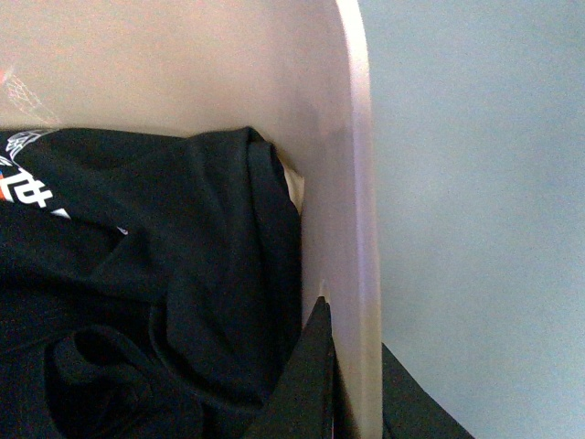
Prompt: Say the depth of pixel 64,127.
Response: About 8.6 in from the camera.

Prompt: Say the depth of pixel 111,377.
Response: About 7.7 in from the camera.

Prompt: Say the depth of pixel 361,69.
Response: About 2.6 in from the camera.

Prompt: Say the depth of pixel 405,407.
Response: About 2.5 in from the camera.

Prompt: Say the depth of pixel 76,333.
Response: About 7.6 in from the camera.

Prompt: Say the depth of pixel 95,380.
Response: About 7.6 in from the camera.

